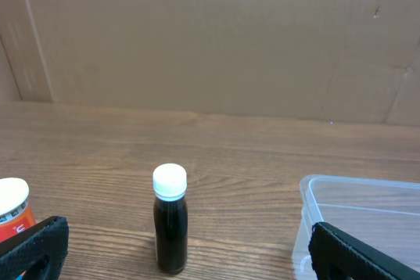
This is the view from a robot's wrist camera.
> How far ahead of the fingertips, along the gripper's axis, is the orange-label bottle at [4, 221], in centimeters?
6.0 centimeters
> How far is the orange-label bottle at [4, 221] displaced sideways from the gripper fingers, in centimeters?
left 12.6 centimeters
